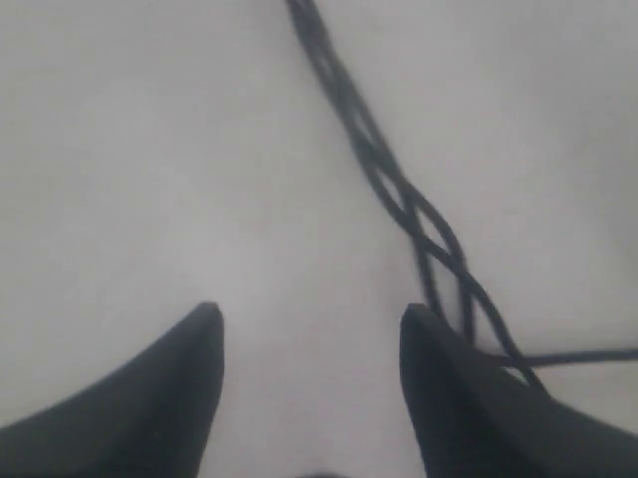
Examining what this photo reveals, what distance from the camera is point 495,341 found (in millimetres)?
291

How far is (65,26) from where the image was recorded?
0.322 m

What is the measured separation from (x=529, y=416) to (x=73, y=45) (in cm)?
34.1

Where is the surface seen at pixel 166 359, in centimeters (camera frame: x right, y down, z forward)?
(-2.6, 2.5, 8.6)

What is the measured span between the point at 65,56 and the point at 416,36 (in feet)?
0.747

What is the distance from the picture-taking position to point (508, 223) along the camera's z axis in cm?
30.5

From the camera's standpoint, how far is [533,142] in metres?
0.316

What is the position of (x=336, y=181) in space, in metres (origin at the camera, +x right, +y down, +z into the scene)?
(0.012, -0.022, 0.305)

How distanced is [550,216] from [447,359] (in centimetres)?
25.0

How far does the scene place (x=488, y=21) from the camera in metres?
0.333

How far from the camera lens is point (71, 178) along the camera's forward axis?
11.77 inches

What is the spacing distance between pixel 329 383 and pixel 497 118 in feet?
0.645

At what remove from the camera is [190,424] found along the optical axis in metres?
0.093

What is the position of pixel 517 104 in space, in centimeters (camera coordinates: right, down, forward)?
(13.0, -7.4, 32.1)

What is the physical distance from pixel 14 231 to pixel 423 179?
246mm

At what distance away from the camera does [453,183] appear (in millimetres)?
307

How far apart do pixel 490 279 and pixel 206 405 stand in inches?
9.13

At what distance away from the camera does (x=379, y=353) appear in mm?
285
